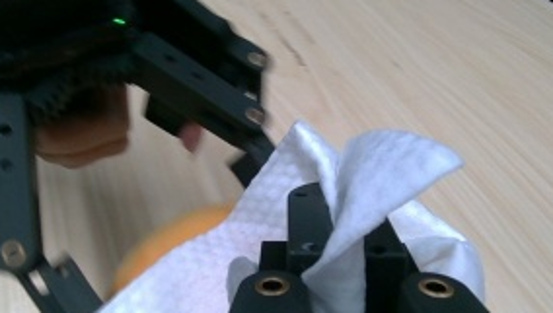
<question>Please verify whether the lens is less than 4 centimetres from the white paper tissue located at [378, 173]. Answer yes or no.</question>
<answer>No</answer>
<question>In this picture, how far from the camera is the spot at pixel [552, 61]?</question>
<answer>Its depth is about 0.404 metres.</answer>
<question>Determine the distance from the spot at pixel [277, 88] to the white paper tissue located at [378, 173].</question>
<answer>Just about 0.263 metres.</answer>
